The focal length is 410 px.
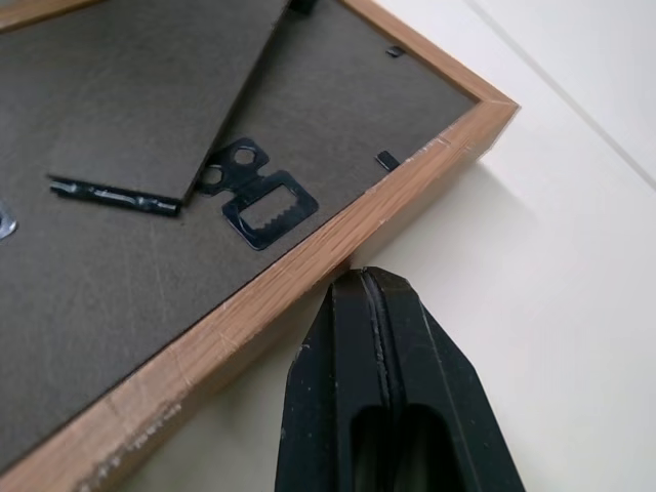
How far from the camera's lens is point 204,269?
0.087 metres

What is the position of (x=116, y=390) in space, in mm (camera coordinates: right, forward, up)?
(-36, 70, -25)

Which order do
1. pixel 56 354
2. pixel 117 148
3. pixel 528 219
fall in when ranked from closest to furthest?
pixel 56 354, pixel 117 148, pixel 528 219

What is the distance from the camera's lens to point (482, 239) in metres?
0.131

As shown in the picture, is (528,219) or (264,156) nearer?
(264,156)

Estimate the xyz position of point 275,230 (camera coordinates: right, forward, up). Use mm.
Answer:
(-11, 94, 4)

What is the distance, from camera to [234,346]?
0.077 metres

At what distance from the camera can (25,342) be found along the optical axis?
75 millimetres

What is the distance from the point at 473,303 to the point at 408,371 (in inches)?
2.61

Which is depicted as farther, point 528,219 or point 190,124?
point 528,219

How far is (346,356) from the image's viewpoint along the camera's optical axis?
0.064 meters

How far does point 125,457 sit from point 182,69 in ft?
0.321

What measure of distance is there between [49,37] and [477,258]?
0.146 m

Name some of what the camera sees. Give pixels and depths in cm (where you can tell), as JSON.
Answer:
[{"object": "little sawtooth hanger", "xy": [261, 205]}, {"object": "fold-out stand", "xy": [154, 97], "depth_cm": 10.7}]

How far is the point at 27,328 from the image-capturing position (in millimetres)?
77

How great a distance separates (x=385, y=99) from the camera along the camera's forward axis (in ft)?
0.405

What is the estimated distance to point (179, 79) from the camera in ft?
0.366

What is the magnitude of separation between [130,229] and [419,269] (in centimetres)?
7.8
